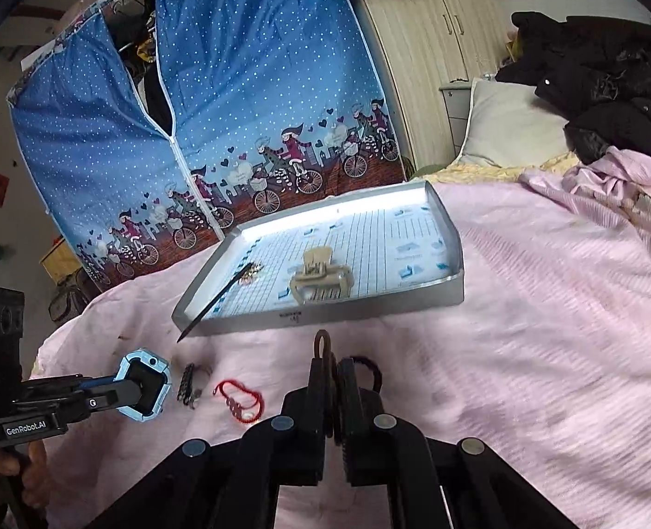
Input: Distance of the surface at x=308, y=134 from camera < 600 mm? Return a boolean.
Output: False
Input: Camera distance of the surface at x=311, y=294, in mm? No need to be exact.
Output: 292 mm
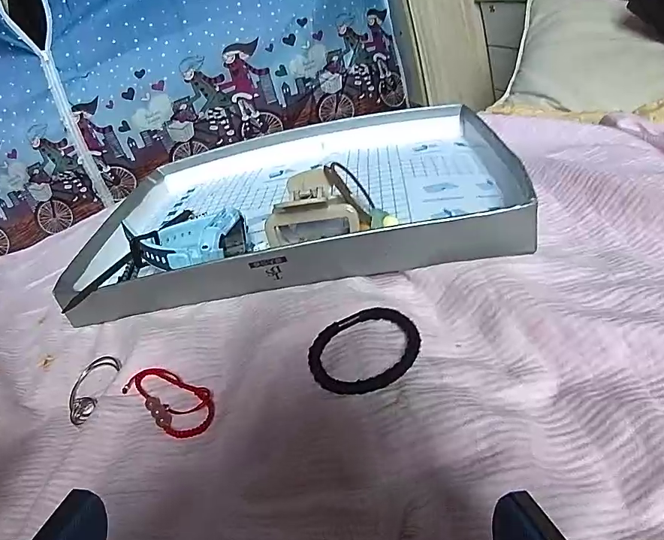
Input: Distance of the surface at x=158, y=325 from camera < 100 mm? Return a boolean.
Output: False
Input: Camera distance of the surface at x=282, y=392, in mm? No need to be exact.
Output: 218 mm
